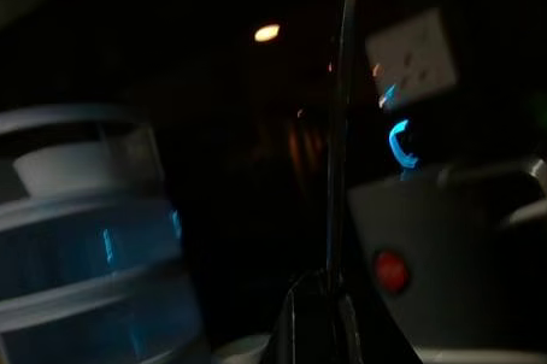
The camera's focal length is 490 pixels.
the wall outlet at 412,55 measured width: 3.2 inches
